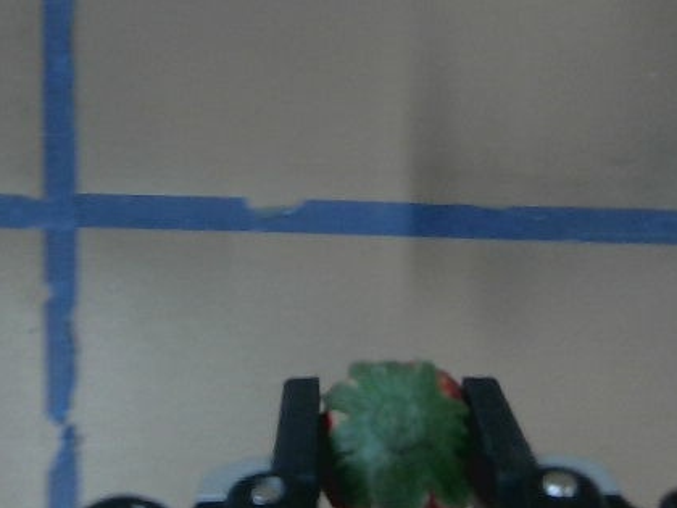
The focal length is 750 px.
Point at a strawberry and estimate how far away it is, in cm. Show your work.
Pixel: (394, 474)
Endpoints: (326, 450), (468, 450)
Apparent size = 468 - 326 = 142 px
Physical size ≈ 2.6 cm
Distance = focal length · physical size / apparent size = 750 · 2.6 / 142 = 13.7 cm
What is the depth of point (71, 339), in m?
0.218
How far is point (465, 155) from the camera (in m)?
0.212
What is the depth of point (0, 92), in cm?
21.4
